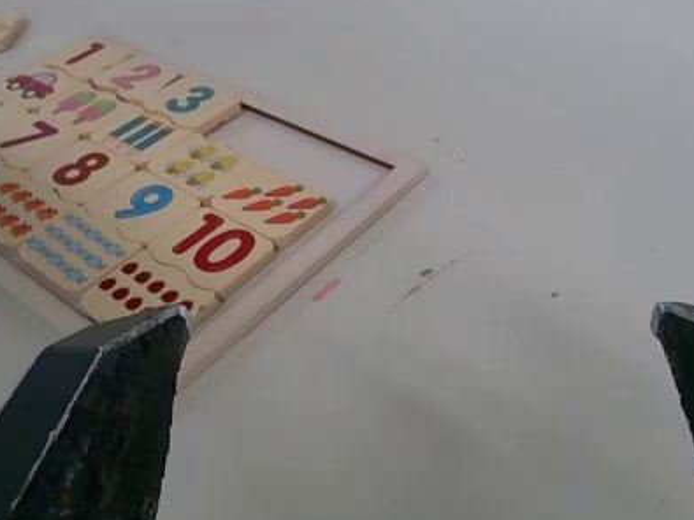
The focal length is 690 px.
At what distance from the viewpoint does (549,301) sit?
0.200 m

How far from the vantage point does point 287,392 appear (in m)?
0.183

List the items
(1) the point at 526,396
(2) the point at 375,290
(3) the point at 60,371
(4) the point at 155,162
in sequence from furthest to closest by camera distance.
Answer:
(4) the point at 155,162 > (2) the point at 375,290 > (1) the point at 526,396 > (3) the point at 60,371

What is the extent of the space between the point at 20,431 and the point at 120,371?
1.6 centimetres

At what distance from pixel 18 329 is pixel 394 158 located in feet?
0.458

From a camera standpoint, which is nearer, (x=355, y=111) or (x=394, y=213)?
(x=394, y=213)

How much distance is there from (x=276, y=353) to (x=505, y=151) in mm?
120

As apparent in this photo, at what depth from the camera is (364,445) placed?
0.557 feet

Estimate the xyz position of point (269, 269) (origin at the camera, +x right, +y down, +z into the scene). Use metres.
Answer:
(-0.024, 0.003, 0.216)

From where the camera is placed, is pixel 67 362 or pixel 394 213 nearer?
pixel 67 362

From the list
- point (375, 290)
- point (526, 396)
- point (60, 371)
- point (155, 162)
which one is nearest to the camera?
point (60, 371)

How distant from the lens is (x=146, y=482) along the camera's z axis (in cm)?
8.4

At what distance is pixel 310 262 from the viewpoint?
0.217 meters

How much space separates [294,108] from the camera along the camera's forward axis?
285 millimetres

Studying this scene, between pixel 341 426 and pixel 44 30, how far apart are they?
290mm

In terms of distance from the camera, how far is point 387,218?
0.762 feet

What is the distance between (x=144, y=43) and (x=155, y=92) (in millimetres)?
57

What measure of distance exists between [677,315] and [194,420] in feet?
0.414

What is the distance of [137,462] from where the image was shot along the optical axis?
8.1cm

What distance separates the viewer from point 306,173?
9.87 inches

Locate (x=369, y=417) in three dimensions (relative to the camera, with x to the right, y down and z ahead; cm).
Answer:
(0.6, 4.1, 17.6)

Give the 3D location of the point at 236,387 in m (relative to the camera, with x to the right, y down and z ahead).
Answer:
(-0.030, 0.035, 0.185)

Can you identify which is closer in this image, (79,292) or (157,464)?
(157,464)
